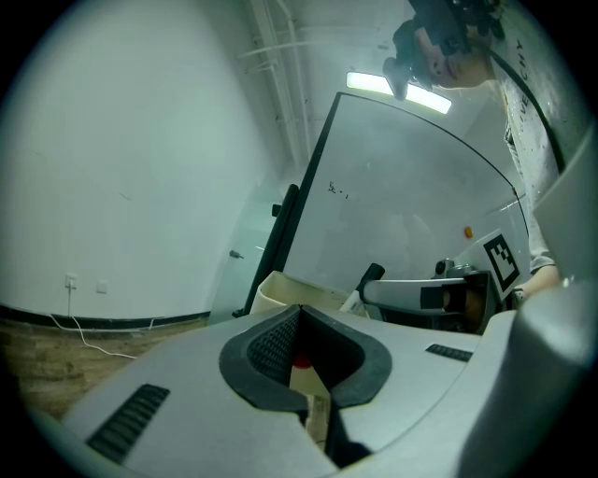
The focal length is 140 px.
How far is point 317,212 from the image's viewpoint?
261mm

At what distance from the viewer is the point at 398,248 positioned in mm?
235

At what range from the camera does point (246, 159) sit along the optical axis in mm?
1794

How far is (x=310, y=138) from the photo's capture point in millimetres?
2373

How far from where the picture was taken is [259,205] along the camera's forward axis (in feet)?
7.738

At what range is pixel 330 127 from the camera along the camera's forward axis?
1.115 ft

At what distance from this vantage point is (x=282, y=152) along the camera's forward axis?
8.360 ft

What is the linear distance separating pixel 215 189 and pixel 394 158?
1.781m

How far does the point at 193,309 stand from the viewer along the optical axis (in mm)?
1604

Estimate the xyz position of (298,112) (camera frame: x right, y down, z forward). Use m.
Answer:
(-0.015, -2.074, 1.869)

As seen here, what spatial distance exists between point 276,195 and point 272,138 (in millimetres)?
1049

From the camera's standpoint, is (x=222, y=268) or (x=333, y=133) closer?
(x=333, y=133)

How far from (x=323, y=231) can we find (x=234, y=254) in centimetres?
213.1

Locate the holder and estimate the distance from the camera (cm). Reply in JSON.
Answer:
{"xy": [278, 288], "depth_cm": 17.2}

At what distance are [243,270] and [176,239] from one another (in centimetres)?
119.6

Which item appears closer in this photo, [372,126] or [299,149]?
[372,126]

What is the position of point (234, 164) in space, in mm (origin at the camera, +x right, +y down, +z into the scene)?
(-851, -971, 1647)

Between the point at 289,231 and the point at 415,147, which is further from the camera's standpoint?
the point at 415,147
